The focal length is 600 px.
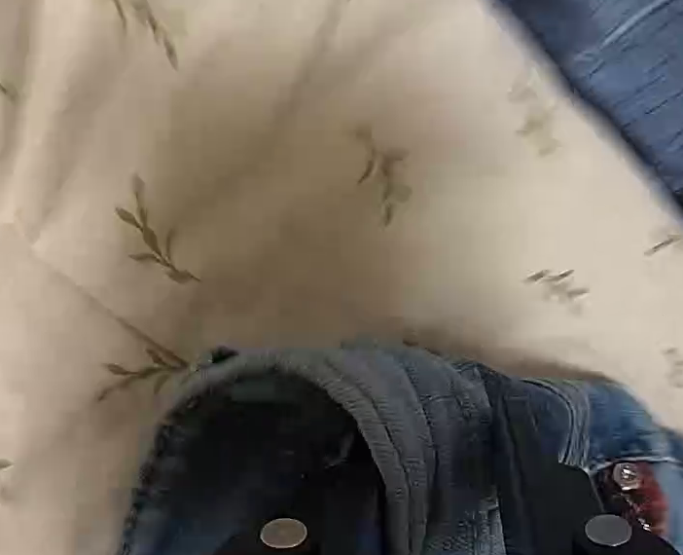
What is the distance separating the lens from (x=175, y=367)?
0.448 ft

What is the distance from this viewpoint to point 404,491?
0.097m

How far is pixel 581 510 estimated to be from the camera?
80mm

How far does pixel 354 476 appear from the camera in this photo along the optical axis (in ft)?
0.303

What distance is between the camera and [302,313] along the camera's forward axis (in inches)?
5.66

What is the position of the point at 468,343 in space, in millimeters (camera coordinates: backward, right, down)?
(-149, 32, 17)

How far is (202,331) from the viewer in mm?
140

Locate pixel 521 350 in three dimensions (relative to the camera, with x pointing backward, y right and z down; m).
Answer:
(-0.157, 0.048, 0.020)

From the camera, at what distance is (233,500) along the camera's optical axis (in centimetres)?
10.9

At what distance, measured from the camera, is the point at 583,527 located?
0.240 ft

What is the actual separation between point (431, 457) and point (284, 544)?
0.124 ft

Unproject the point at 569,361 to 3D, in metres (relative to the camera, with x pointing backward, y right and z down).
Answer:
(-0.166, 0.066, 0.025)

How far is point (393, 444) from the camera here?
9.8 centimetres
